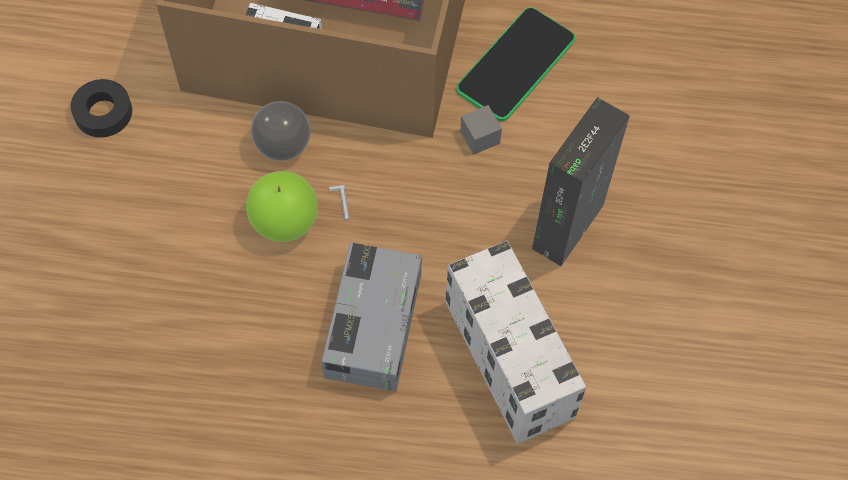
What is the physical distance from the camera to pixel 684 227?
4.901 ft

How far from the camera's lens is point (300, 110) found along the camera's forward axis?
149.2 cm

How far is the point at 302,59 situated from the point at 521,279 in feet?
1.119

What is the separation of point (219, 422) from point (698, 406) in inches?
19.66

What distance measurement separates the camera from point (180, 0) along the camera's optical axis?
1.472m

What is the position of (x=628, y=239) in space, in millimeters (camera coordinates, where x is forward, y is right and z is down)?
(1487, 227, -1)

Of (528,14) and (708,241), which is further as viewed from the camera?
(528,14)

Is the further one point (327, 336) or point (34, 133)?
point (34, 133)

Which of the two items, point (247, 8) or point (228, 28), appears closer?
point (228, 28)

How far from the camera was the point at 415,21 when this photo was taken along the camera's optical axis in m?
1.606

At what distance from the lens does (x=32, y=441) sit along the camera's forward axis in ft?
4.516

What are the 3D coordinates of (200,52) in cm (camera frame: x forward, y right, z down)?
(147.7, -24.6, -20.7)

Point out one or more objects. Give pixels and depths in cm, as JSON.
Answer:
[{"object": "cube", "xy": [480, 129], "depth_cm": 150.6}, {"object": "ball", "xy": [280, 131], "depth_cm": 146.9}]

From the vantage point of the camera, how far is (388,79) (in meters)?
1.447

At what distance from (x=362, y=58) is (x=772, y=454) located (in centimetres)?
59.4

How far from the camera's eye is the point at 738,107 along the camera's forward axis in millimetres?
1563

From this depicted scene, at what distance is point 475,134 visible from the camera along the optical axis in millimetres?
1503

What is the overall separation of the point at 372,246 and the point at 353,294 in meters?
0.059
